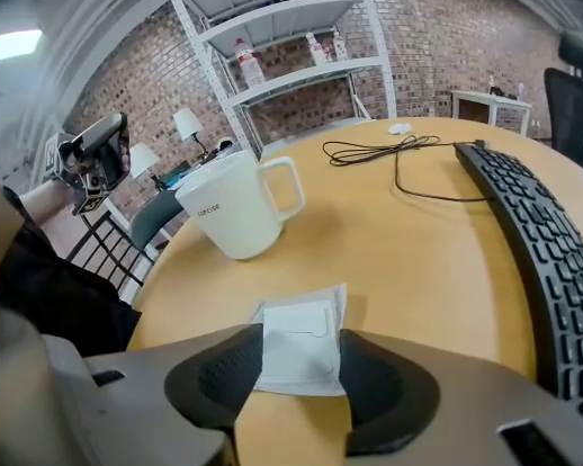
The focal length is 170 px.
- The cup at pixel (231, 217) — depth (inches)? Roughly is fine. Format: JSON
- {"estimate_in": 6}
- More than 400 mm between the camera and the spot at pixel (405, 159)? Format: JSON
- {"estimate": false}
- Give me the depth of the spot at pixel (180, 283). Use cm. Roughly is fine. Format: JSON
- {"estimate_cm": 22}
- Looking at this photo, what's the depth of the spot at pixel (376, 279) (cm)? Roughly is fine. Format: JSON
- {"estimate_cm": 12}
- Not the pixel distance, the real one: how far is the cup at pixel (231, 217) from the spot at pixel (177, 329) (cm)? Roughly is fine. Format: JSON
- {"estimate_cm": 14}
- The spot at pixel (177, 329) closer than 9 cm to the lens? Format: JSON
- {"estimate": false}
